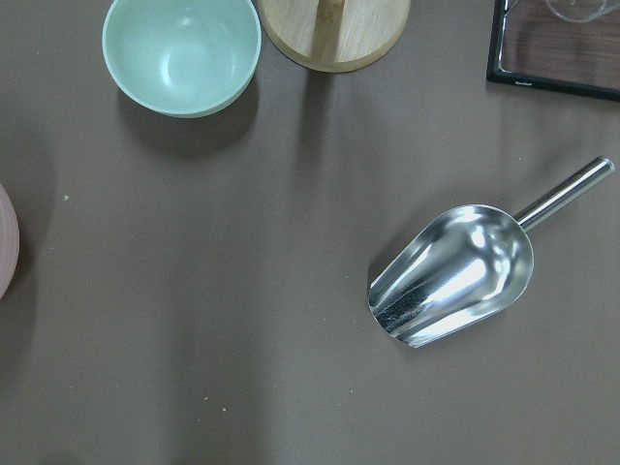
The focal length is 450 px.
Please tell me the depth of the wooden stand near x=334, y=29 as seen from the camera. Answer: 0.434 metres
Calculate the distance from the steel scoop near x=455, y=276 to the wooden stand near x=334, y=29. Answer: 0.261 metres
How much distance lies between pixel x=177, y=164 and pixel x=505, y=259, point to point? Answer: 0.313 metres
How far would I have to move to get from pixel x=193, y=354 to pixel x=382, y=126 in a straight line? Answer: 0.281 metres
